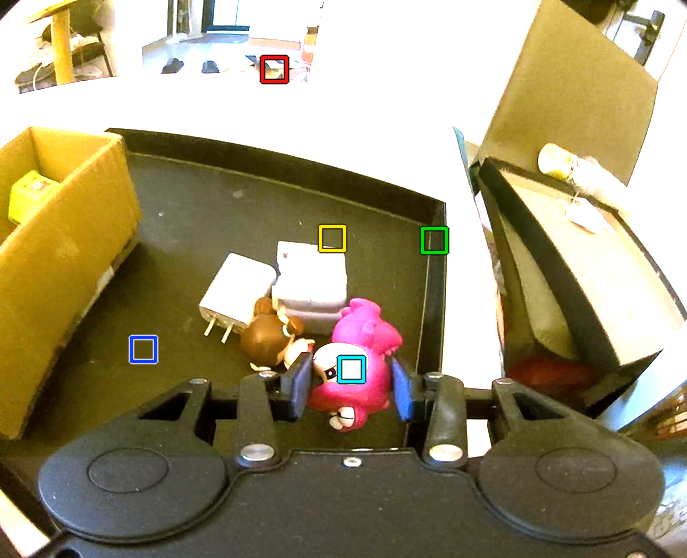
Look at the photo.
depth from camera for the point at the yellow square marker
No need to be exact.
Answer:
10 in.
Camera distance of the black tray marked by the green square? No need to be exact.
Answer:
11 in.
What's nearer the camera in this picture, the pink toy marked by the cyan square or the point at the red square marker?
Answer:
The pink toy marked by the cyan square.
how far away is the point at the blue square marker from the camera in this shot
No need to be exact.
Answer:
7 in.
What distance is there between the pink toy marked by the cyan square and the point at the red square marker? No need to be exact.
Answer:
57 in.
